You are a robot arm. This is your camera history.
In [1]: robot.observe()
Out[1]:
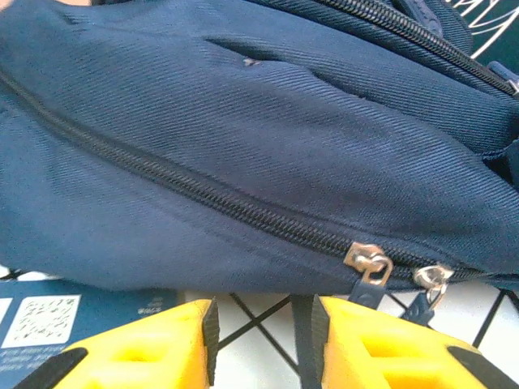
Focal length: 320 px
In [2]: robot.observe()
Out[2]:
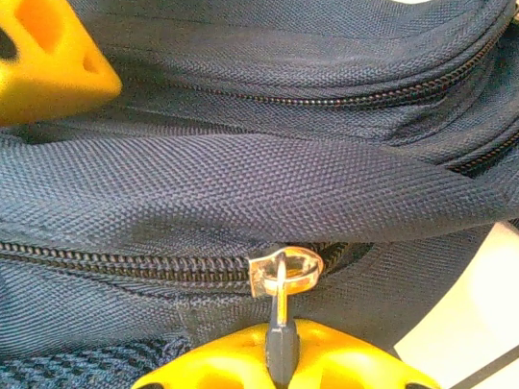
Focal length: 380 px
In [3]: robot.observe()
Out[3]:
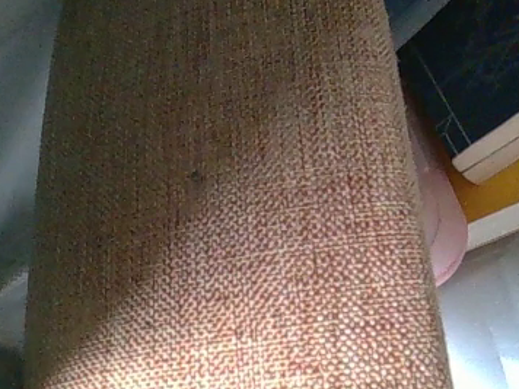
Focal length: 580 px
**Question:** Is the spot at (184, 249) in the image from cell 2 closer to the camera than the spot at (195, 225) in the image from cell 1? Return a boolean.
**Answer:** true

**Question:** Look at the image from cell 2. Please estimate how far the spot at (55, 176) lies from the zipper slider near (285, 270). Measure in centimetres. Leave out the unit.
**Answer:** 4.8

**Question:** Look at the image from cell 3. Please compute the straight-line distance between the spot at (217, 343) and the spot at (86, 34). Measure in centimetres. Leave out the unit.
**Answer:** 5.3

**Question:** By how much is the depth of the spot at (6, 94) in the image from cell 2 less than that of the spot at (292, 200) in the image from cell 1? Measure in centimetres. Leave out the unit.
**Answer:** 3.5

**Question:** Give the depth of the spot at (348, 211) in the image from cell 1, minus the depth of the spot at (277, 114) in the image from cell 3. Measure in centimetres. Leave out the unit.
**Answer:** 3.1

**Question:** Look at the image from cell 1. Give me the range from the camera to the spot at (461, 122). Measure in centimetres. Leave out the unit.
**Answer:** 10.6

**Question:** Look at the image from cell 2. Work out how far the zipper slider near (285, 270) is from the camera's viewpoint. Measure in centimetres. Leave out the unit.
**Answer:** 7.3

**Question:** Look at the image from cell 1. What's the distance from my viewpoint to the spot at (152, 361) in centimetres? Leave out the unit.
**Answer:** 7.2

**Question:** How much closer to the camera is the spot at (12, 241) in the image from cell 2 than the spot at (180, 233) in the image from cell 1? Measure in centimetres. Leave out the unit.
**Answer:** 3.5

